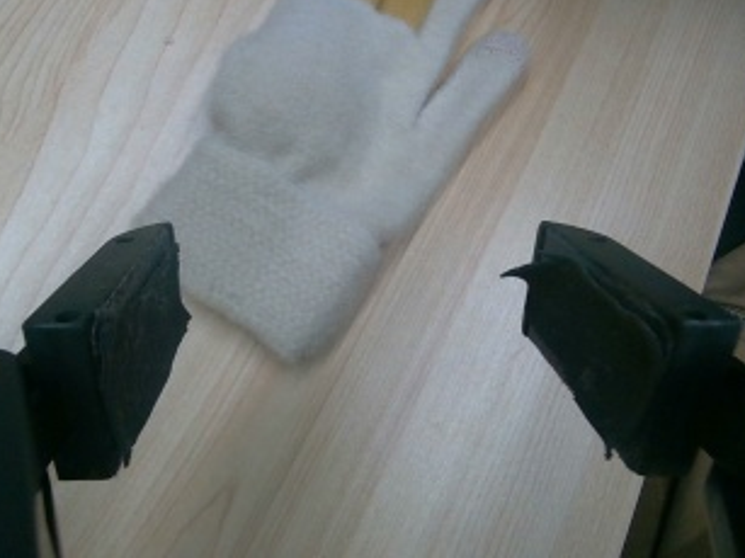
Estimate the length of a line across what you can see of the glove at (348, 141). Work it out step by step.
Physical size ≈ 9.1 cm
Endpoints: (226, 56), (431, 200)
Size in pixels = sqrt((431 - 226)^2 + (200 - 56)^2) = 251 px
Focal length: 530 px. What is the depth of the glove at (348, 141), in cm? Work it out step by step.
Depth = focal length * physical size / size in pixels = 530 * 9.1 / 251 = 19.2 cm
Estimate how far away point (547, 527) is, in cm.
17.2
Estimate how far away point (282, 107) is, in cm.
17.9
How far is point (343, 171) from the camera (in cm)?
19.3
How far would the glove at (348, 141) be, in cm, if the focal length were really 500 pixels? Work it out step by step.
Depth = focal length * physical size / size in pixels = 500 * 9.1 / 251 = 18.1 cm
